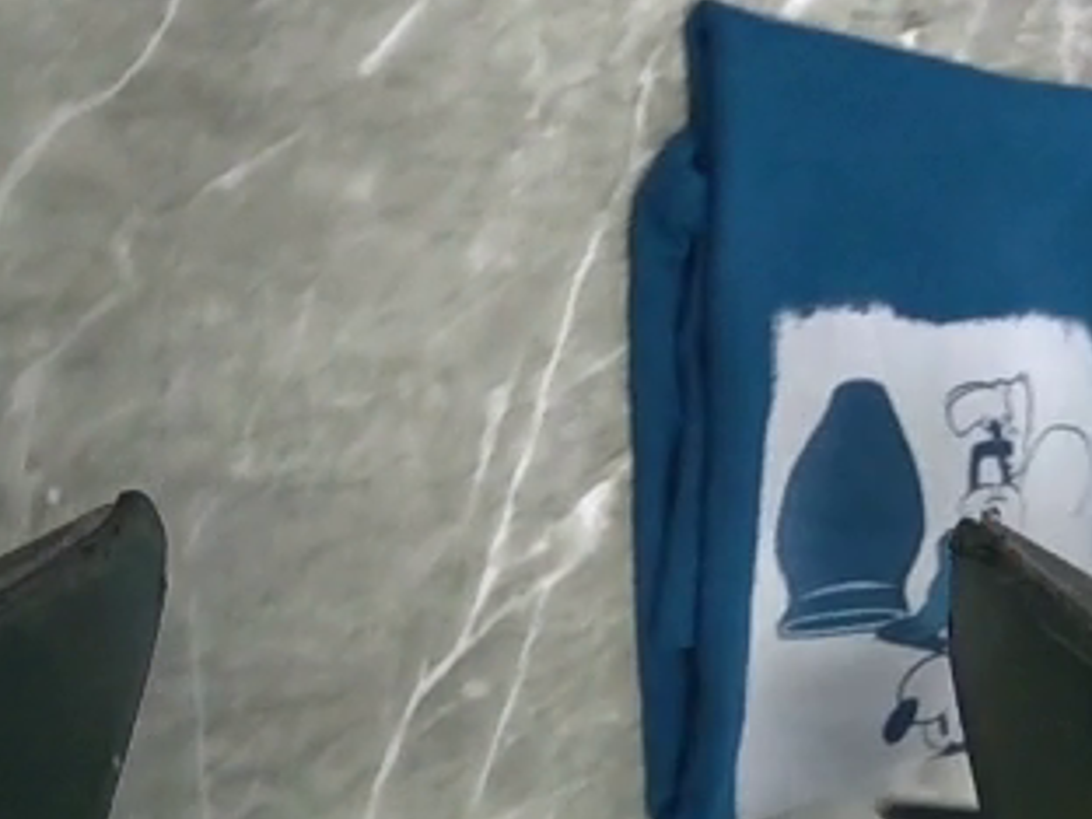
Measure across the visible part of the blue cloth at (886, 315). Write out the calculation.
True size ~ 22.8 cm
Endpoints: (869, 792), (897, 51)
Apparent size = sqrt((897 - 869)**2 + (792 - 51)**2) = 742 px
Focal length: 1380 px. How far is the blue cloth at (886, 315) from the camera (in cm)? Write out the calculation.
Distance = focal length * true size / apparent size = 1380 * 22.8 / 742 = 42.4 cm
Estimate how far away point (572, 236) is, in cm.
35.7
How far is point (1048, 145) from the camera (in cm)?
45.9
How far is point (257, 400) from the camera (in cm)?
30.5
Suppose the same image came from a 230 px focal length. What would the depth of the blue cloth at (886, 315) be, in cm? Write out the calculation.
Distance = focal length * true size / apparent size = 230 * 22.8 / 742 = 7.1 cm
